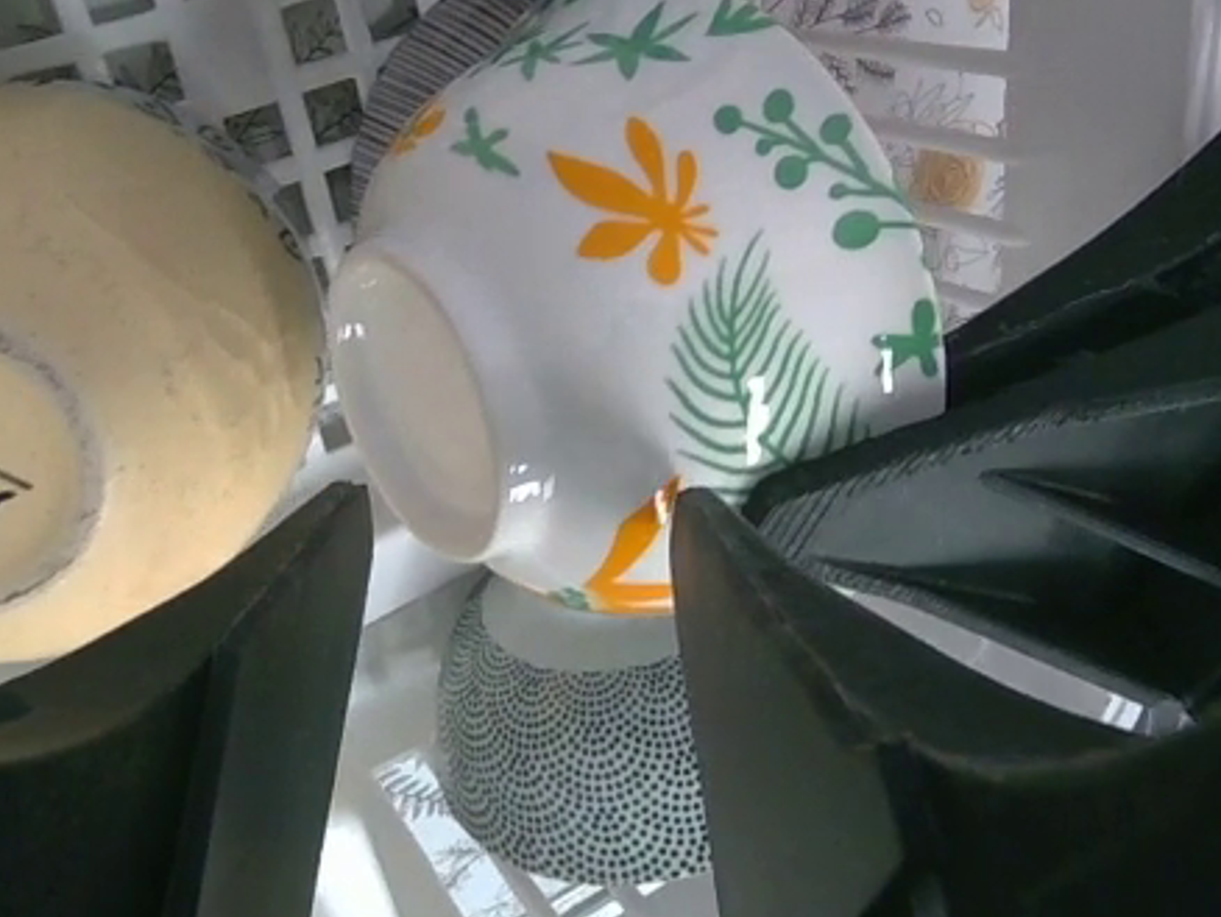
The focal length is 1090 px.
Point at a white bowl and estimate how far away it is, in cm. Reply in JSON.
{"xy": [631, 282], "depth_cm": 15.0}
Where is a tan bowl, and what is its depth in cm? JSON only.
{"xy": [12, 352], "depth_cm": 16.1}
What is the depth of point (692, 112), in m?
0.157
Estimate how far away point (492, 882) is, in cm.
27.9
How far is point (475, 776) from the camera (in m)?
0.265
